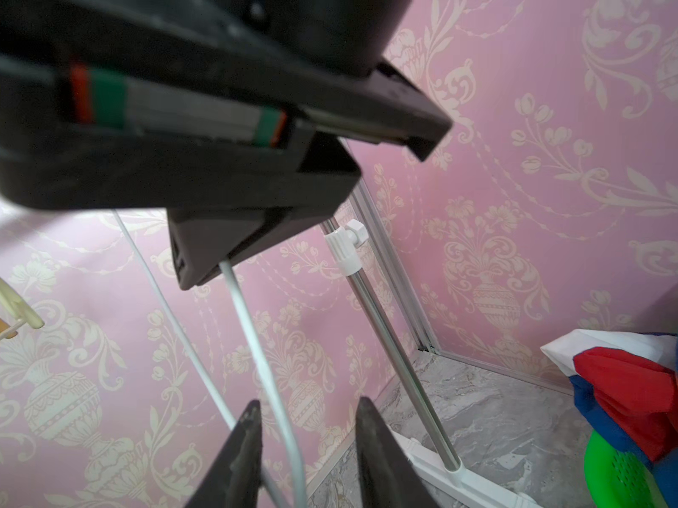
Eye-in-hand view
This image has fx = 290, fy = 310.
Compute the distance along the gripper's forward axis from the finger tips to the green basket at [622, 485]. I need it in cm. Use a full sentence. For the fingertips to be even with the green basket at [622, 485], the arm must advance 9.1 cm.
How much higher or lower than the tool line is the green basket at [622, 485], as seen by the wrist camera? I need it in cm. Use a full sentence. According to the wrist camera, the green basket at [622, 485] sits relative to the claw's center line at 23.6 cm down.
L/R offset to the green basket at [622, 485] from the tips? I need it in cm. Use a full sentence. Centering the tool tip on the green basket at [622, 485] calls for a sideways translation of 31.0 cm to the right.
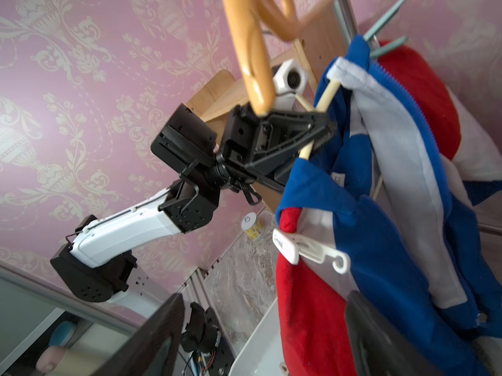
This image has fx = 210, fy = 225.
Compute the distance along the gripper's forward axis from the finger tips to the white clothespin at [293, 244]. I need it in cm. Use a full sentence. For the fingertips to be even with the white clothespin at [293, 244], the arm must advance 6.1 cm.
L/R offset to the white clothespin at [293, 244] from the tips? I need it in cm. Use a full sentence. Centering the tool tip on the white clothespin at [293, 244] calls for a sideways translation of 2.3 cm to the right.
